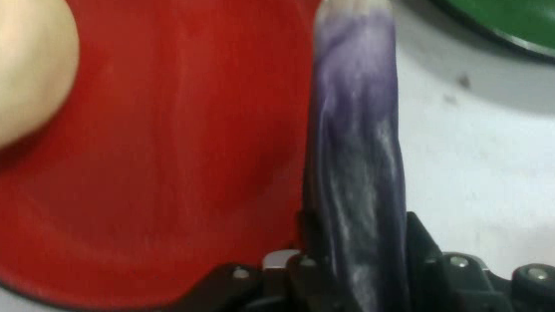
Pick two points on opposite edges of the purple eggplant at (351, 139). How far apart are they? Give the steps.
Real size ≈ 2.5 cm
Opposite edges: (308, 142), (397, 137)
Size in the image = √((397 - 308)² + (142 - 137)²) = 89 px
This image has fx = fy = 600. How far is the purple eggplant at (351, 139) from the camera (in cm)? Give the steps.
Depth = focal length × real size / size in the image = 600 × 2.5 / 89 = 16.9 cm
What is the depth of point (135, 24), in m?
0.33
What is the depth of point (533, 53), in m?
0.27
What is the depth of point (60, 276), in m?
0.28
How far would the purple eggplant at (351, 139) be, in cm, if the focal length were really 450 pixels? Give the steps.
Depth = focal length × real size / size in the image = 450 × 2.5 / 89 = 12.6 cm
